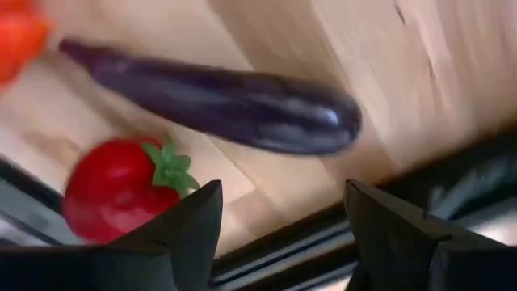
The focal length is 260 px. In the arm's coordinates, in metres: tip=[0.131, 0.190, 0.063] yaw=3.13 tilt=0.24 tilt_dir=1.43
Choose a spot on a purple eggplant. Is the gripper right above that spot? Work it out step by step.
Purple eggplant: pixel (280, 114)
Going straight down, the gripper lands at: (285, 142)
Error right in the image ≈ -0.003 m
Error up in the image ≈ 0.015 m
Image right, in the arm's axes = (cos(yaw), sin(yaw)) = (cos(3.13), sin(3.13)) = (-1.000, 0.012)
Image up, in the arm's axes = (-sin(yaw), cos(yaw)) = (-0.012, -1.000)
Move = error right * image right + error up * image up = -0.003 * (-1.000, 0.012) + 0.015 * (-0.012, -1.000) = (0.003, -0.015) m
New position = tip + move = (0.131, 0.190) + (0.003, -0.015) = (0.134, 0.175) m
Length of the move = sqrt(0.003^2 + (-0.015)^2) = 0.015 m
Lined up (within 0.02 m)? 0.015 < 0.02, so yes
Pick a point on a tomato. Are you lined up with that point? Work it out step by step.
Tomato: pixel (130, 181)
Going straight down, the gripper lands at: (285, 142)
Error right in the image ≈ -0.083 m
Error up in the image ≈ -0.018 m
Image right, in the arm's axes = (cos(yaw), sin(yaw)) = (cos(3.13), sin(3.13)) = (-1.000, 0.012)
Image up, in the arm's axes = (-sin(yaw), cos(yaw)) = (-0.012, -1.000)
Move = error right * image right + error up * image up = -0.083 * (-1.000, 0.012) + (-0.018) * (-0.012, -1.000) = (0.083, 0.017) m
New position = tip + move = (0.131, 0.190) + (0.083, 0.017) = (0.214, 0.207) m
Length of the move = sqrt(0.083^2 + 0.017^2) = 0.085 m
Lined up (within 0.02 m)? 0.085 >= 0.02, so no
